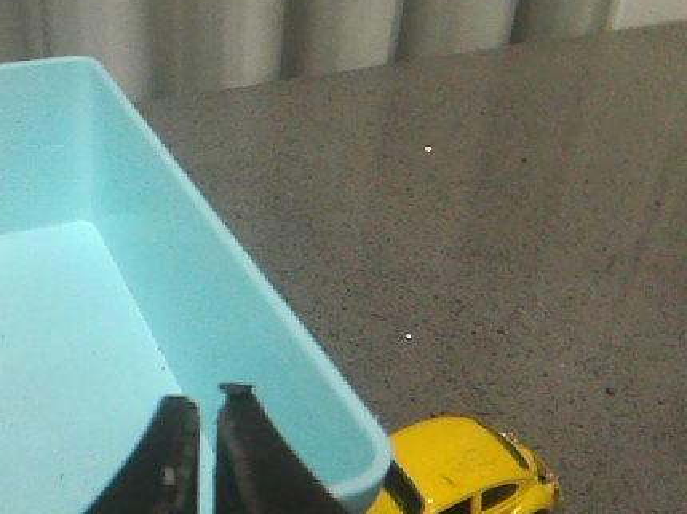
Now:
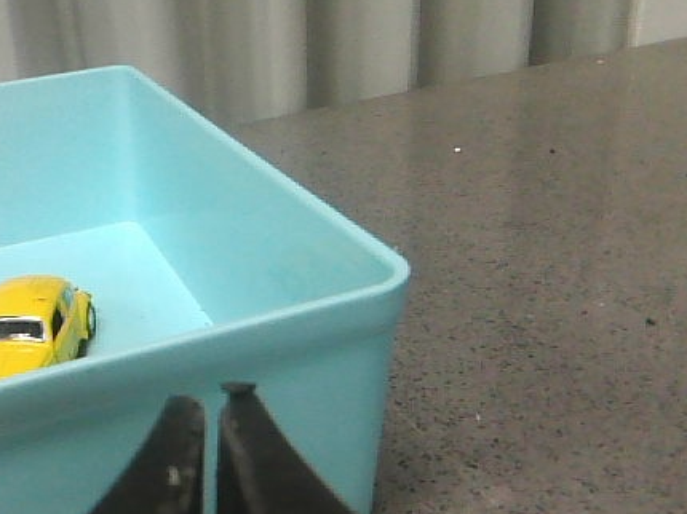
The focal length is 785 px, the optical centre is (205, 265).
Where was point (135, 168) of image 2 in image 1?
[94, 170]
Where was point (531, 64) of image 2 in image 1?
[512, 41]
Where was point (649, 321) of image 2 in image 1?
[607, 390]
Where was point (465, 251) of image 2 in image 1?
[431, 285]
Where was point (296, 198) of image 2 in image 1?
[271, 305]
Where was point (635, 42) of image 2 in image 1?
[617, 23]
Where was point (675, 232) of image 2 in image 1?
[639, 276]
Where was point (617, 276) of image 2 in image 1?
[579, 330]
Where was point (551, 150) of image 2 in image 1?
[524, 159]
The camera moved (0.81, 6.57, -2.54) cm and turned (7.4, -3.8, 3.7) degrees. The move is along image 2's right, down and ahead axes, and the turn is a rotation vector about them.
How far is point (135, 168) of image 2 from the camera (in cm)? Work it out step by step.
Same point in image 1: (94, 170)
Lens distortion: small
Without the rotation = (94, 170) rotated by (-7.4, 3.8, -3.7) degrees = (145, 278)
Shift in y = 278 − 168 = 110 px
Pixels from centre = 278 − 265 = 13 px
Depth = (focal length × move down − pixels from centre × move ahead) / shift = (785 × 6.57 − 13 × (-2.54)) / 110 = (5157.45 − (-33.02)) / 110 = 5190.47 / 110 = 47.2 cm
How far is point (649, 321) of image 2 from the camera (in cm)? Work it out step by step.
Same point in image 1: (607, 390)
Lens distortion: small
Without the rotation = (607, 390) rotated by (-7.4, 3.8, -3.7) degrees = (699, 474)
Shift in y = 474 − 321 = 153 px
Pixels from centre = 474 − 265 = 209 px
Depth = (focal length × move down − pixels from centre × move ahead) / shift = (785 × 6.57 − 209 × (-2.54)) / 153 = (5157.45 − (-530.86)) / 153 = 5688.31 / 153 = 37.2 cm
